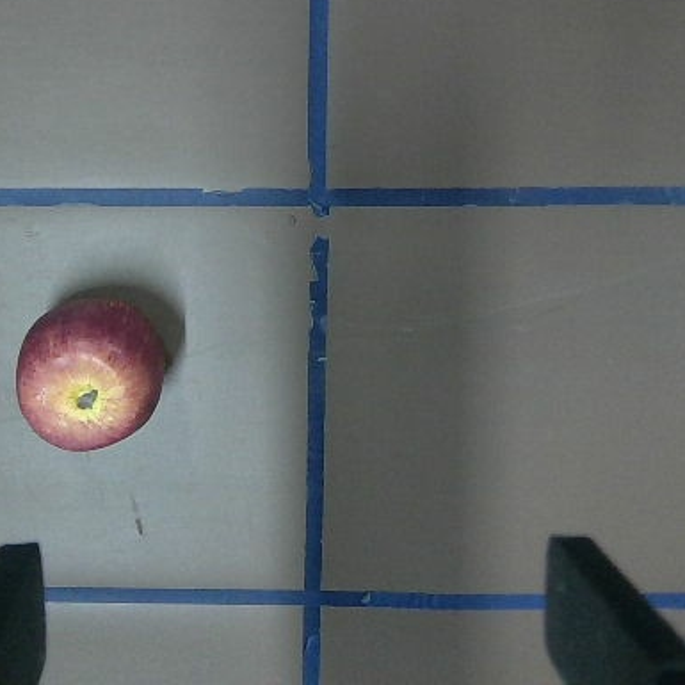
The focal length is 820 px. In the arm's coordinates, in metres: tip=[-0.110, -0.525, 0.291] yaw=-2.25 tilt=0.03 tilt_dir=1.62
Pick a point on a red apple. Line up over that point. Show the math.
Red apple: at (91, 374)
Going straight down, the gripper lands at: (265, 292)
Gap right in the picture: about -0.086 m
Gap up in the picture: about -0.028 m
Picture right, in the arm's axes = (cos(yaw), sin(yaw)) = (cos(-2.25), sin(-2.25)) = (-0.628, -0.778)
Picture up, in the arm's axes = (-sin(yaw), cos(yaw)) = (0.778, -0.628)
Move = gap right * picture right + gap up * picture up = -0.086 * (-0.628, -0.778) + (-0.028) * (0.778, -0.628) = (0.032, 0.084) m
Target = tip + move = (-0.110, -0.525) + (0.032, 0.084) = (-0.078, -0.441) m
Distance to move = sqrt(0.032^2 + 0.084^2) = 0.090 m
Already lined up (within 0.02 m)? 0.090 >= 0.02, so no
